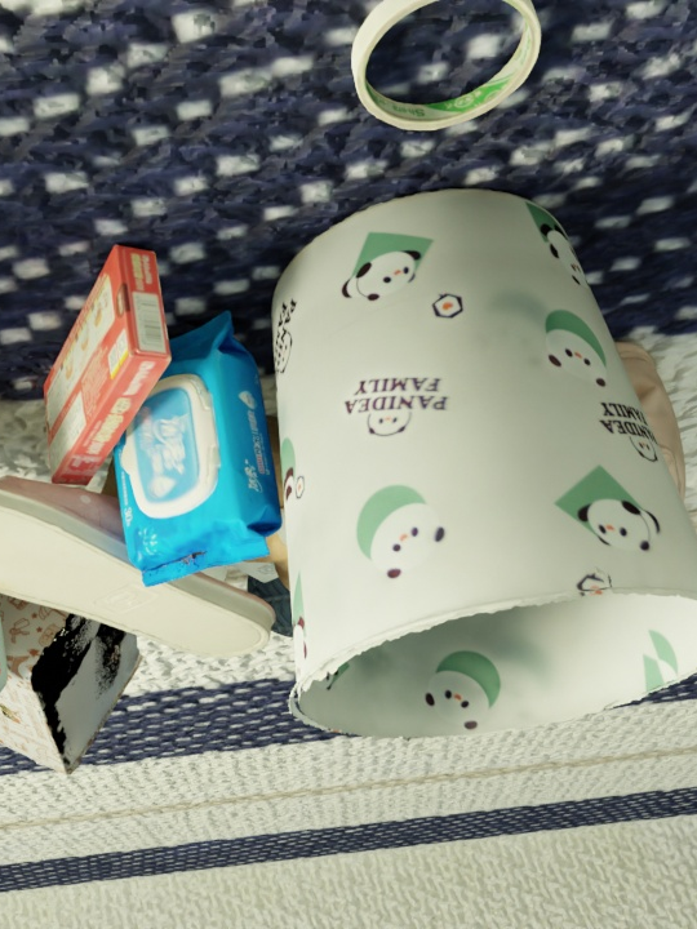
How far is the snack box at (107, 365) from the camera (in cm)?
70.4
